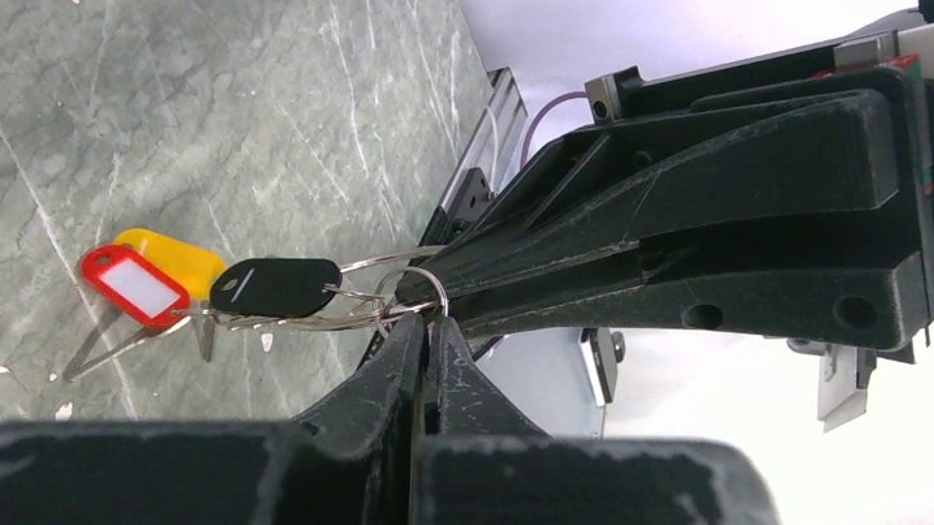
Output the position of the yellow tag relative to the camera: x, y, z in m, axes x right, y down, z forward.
(-0.119, 0.003, 0.251)
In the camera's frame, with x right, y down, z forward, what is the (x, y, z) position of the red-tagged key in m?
(-0.133, 0.008, 0.225)
